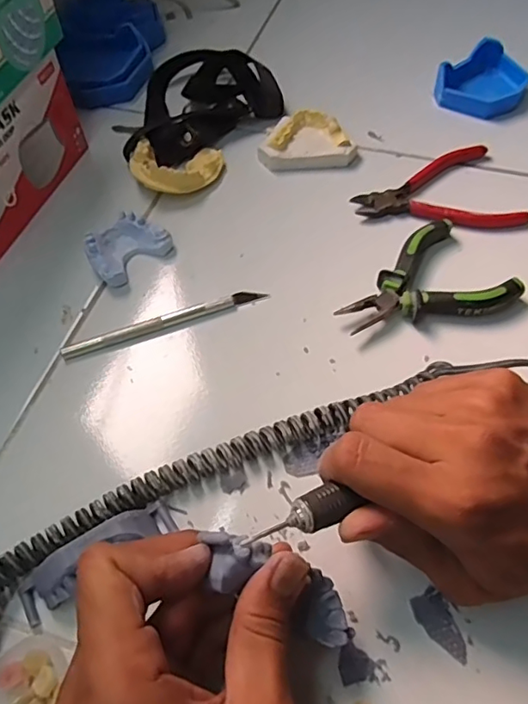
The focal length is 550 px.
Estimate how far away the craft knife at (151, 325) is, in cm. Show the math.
Edges: (61, 356), (265, 293)
Actual size across the view ≈ 14.0 cm
Size in pixels = √((265 - 61)² + (356 - 293)²) = 214 px
Depth = focal length · actual size / size in pixels = 550 · 14.0 / 214 = 36.0 cm
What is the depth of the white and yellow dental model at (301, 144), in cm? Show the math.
Edges: (258, 150), (355, 145)
Actual size across the view ≈ 8.0 cm
Size in pixels = √((355 - 258)² + (150 - 145)²) = 97 px
Depth = focal length · actual size / size in pixels = 550 · 8.0 / 97 = 45.4 cm
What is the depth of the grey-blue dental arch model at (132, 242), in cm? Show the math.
Edges: (98, 278), (168, 231)
Actual size across the view ≈ 6.1 cm
Size in pixels = √((168 - 98)² + (278 - 231)²) = 84 px
Depth = focal length · actual size / size in pixels = 550 · 6.1 / 84 = 39.9 cm
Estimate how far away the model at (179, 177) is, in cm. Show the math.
Edges: (128, 162), (220, 176)
Actual size across the view ≈ 7.4 cm
Size in pixels = √((220 - 128)² + (176 - 162)²) = 93 px
Depth = focal length · actual size / size in pixels = 550 · 7.4 / 93 = 43.8 cm
